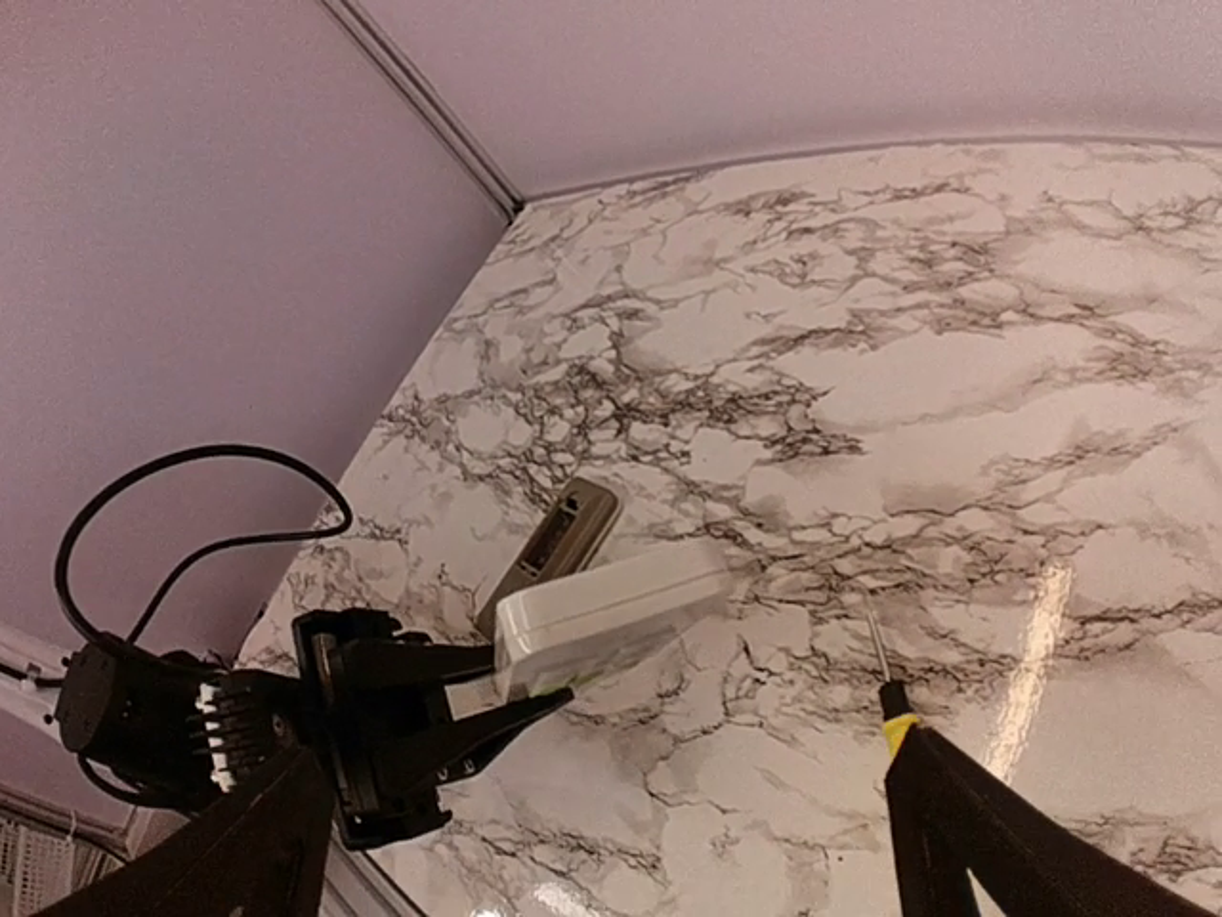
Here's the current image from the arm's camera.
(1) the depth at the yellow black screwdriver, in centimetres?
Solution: 27.0 cm or so.
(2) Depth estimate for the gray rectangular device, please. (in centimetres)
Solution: Somewhere near 44.3 cm.
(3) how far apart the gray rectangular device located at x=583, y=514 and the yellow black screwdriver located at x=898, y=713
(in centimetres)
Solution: My estimate is 24.3 cm.
